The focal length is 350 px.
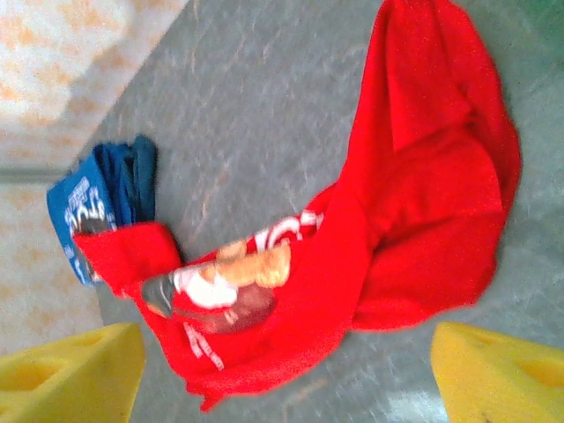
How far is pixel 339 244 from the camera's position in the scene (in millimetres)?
283

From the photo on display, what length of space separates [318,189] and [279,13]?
192mm

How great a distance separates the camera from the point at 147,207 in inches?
21.54

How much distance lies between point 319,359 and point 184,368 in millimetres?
220

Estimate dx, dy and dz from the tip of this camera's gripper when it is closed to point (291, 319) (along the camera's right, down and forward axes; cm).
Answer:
(0.5, 7.1, 23.7)

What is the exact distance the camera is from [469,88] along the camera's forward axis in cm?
23.5

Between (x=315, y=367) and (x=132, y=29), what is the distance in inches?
20.95

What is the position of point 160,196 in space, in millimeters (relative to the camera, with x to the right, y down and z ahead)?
(-197, -18, 544)

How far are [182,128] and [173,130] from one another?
2.5 cm

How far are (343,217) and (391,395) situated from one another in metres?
0.171

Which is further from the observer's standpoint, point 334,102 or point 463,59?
point 334,102

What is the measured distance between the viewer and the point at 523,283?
23.7 centimetres

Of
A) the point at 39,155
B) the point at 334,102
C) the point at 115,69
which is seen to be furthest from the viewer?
the point at 39,155

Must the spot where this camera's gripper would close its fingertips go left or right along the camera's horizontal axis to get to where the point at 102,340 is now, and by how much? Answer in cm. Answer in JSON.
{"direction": "left", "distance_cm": 4.2}

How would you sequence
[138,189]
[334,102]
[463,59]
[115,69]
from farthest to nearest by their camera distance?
[115,69], [138,189], [334,102], [463,59]

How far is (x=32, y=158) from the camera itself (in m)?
0.767

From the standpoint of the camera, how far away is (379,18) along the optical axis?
0.801 ft

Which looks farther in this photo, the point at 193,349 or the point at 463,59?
the point at 193,349

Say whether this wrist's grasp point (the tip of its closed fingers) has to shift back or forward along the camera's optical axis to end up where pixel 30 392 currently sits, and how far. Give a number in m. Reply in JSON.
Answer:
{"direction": "back", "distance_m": 0.034}

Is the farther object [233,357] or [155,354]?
[155,354]

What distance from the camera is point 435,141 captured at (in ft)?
0.801

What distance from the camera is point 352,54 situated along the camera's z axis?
0.312 m

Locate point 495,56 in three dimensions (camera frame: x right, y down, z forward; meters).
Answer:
(0.147, -0.106, 0.239)

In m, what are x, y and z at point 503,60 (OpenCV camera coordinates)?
(0.151, -0.103, 0.236)

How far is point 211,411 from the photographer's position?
49.3cm

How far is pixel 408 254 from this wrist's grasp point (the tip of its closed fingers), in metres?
0.195

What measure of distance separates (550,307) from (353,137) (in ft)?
0.581
